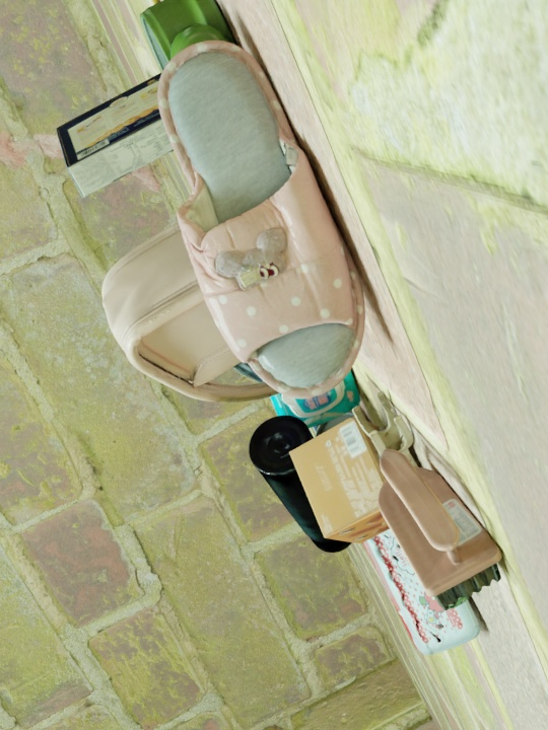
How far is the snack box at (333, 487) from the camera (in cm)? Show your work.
Edges: (325, 431), (368, 539)
Actual size across the line of sight ≈ 11.3 cm
Size in pixels = √((368 − 325)² + (539 − 431)²) = 116 px
Focal length ≈ 930 px
Depth = focal length × actual size / size in pixels = 930 × 11.3 / 116 = 90.6 cm
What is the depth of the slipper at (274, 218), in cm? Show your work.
Edges: (180, 51), (324, 392)
Actual size across the line of sight ≈ 27.3 cm
Size in pixels = √((324 − 180)² + (392 − 51)²) = 370 px
Depth = focal length × actual size / size in pixels = 930 × 27.3 / 370 = 68.6 cm
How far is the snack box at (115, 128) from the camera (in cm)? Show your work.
Edges: (159, 75), (82, 196)
Actual size across the line of sight ≈ 17.7 cm
Size in pixels = √((159 − 82)² + (196 − 75)²) = 143 px
Depth = focal length × actual size / size in pixels = 930 × 17.7 / 143 = 115.1 cm
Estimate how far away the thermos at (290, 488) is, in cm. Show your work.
Edges: (276, 416), (322, 550)
Actual size across the line of sight ≈ 16.0 cm
Size in pixels = √((322 − 276)² + (550 − 416)²) = 142 px
Depth = focal length × actual size / size in pixels = 930 × 16.0 / 142 = 104.8 cm
